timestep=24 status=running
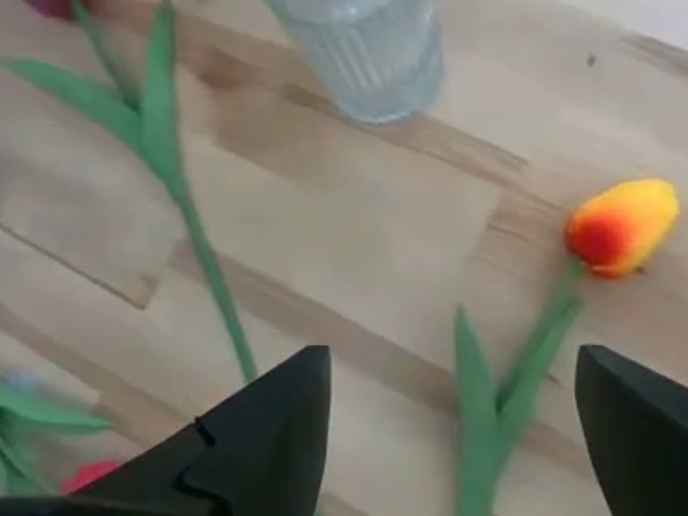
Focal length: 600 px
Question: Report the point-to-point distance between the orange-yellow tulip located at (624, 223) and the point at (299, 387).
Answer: Around 7.4in, point to point.

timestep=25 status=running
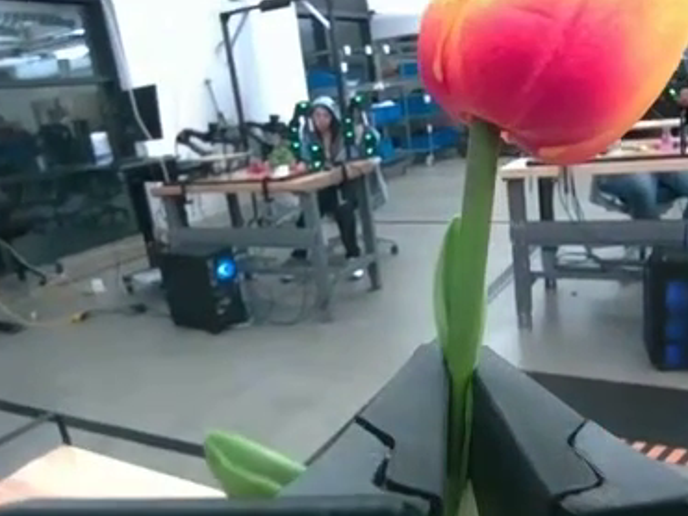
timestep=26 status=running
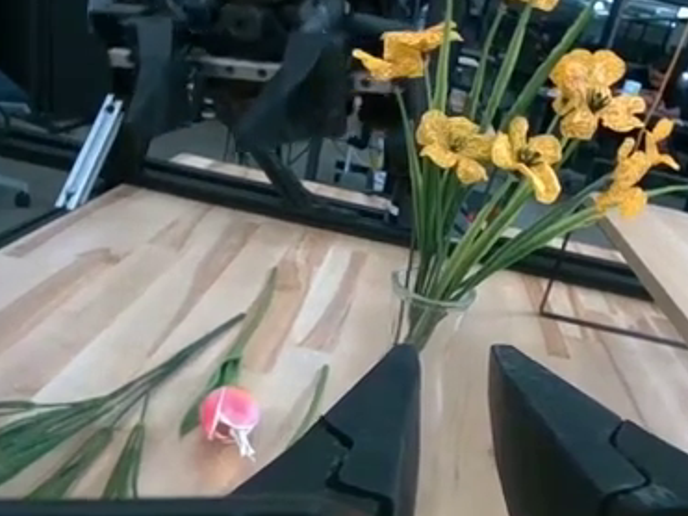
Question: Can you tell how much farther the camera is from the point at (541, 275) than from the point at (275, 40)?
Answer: It's 16.5in deeper.

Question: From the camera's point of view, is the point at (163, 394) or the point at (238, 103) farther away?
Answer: The point at (163, 394) lies farther out.

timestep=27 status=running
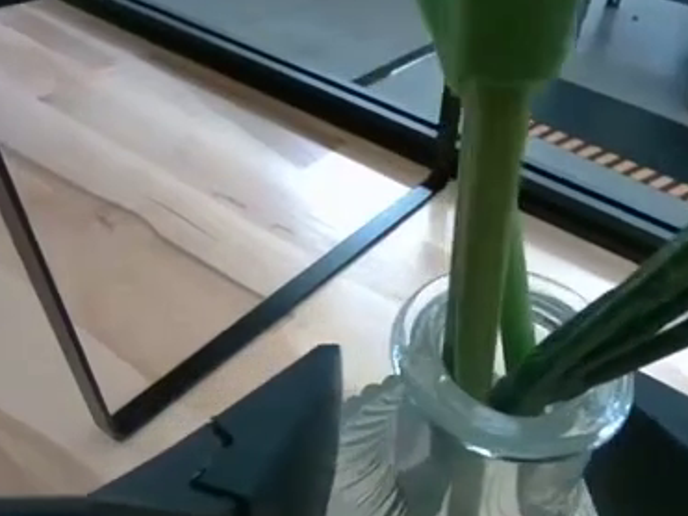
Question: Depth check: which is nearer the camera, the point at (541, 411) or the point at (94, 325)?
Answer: Looks like the point at (541, 411).

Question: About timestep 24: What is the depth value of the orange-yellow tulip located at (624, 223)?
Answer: 9.1in, roughly.

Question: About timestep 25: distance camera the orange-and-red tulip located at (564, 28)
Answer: That's 3.2in.

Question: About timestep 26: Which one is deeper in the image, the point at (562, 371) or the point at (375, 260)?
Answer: The point at (375, 260), by depth.

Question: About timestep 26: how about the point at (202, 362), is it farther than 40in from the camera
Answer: no

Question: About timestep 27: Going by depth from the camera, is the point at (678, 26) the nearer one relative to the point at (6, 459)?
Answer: no

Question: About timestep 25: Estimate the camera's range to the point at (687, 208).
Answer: That's 97.6in.

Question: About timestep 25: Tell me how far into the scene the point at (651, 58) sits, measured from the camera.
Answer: Its depth is about 3.3in.

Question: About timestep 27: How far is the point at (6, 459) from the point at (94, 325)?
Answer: ~2.3in

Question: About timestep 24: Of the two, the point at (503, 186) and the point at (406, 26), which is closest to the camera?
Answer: Should be the point at (406, 26).

